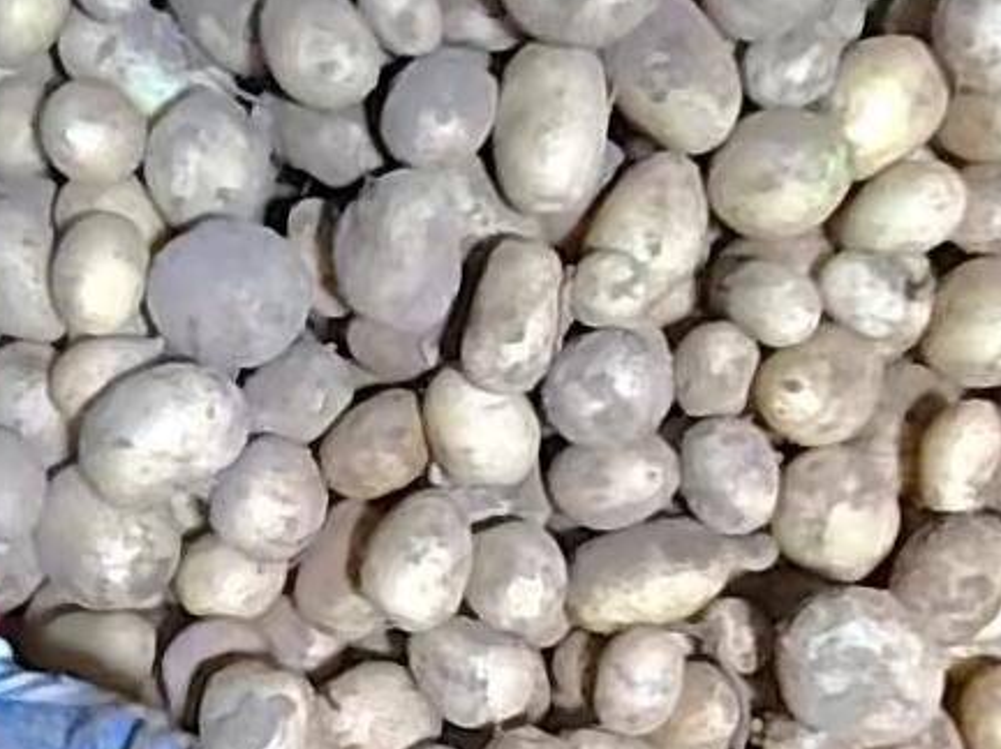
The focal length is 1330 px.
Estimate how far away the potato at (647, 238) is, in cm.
47.7
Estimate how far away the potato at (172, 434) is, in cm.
47.6
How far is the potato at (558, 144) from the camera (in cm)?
47.9
